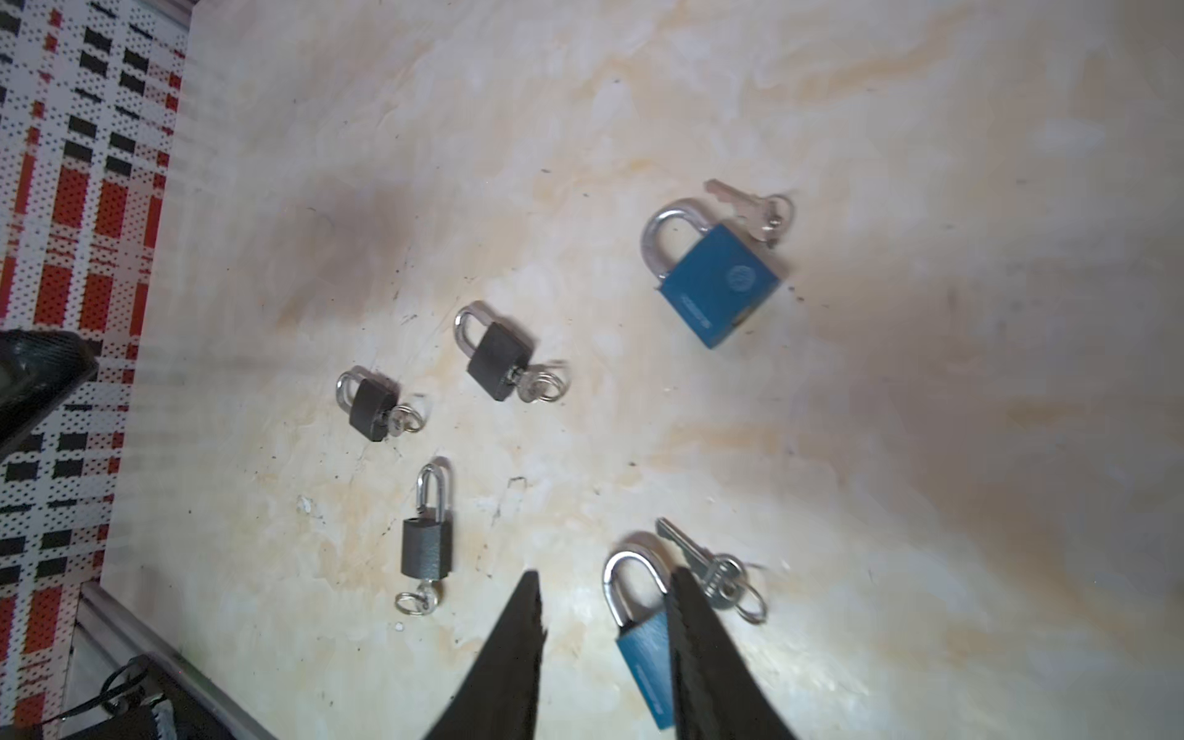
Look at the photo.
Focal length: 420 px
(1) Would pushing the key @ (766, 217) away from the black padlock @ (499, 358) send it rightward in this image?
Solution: yes
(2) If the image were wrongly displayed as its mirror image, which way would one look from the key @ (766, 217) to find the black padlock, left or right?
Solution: right
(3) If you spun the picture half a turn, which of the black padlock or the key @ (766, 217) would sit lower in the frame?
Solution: the key
